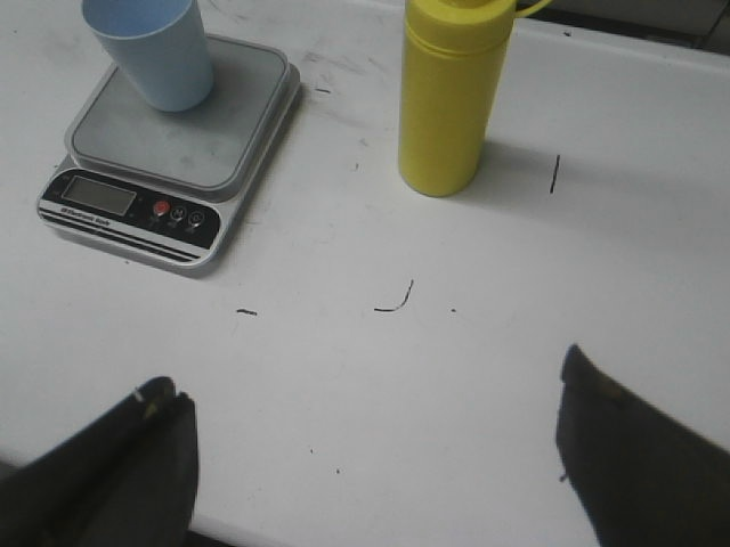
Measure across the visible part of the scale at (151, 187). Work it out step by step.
Physical size ~ 15.1 cm
Edges: (85, 104), (255, 182)
Size in pixels = sqrt((255 - 85)**2 + (182 - 104)**2) = 187 px
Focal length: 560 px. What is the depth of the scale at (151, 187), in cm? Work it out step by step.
Distance from the camera = focal length * physical size / size in pixels = 560 * 15.1 / 187 = 45.2 cm
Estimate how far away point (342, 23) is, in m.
0.53
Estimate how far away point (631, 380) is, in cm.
37.5
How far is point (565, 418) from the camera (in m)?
0.11
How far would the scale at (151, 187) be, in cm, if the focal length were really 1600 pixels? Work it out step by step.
Distance from the camera = focal length * physical size / size in pixels = 1600 * 15.1 / 187 = 129.2 cm
